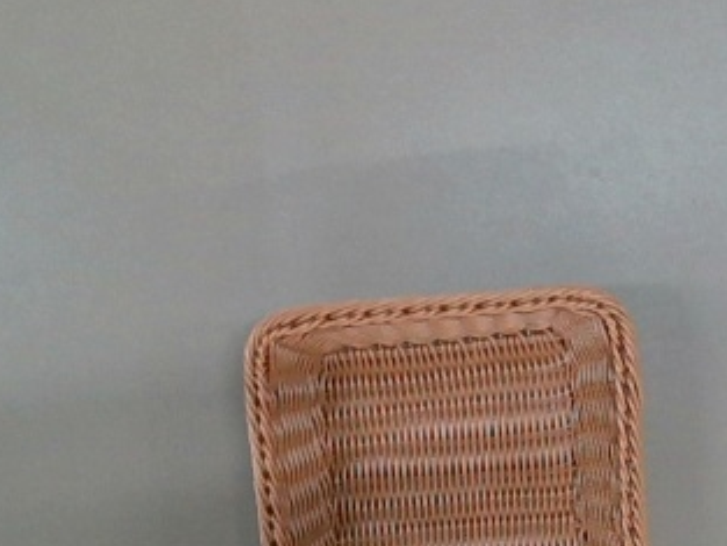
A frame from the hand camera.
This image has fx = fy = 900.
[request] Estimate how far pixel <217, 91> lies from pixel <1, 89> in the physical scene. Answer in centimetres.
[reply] 14.6 cm.
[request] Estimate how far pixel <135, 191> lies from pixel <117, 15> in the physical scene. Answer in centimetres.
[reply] 11.7 cm.
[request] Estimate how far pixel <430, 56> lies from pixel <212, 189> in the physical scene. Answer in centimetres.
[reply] 17.2 cm.
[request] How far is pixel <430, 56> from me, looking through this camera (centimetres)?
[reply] 60.7 cm.
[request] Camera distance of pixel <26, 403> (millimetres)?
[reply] 664 mm.
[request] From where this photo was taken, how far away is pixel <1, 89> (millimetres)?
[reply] 655 mm.
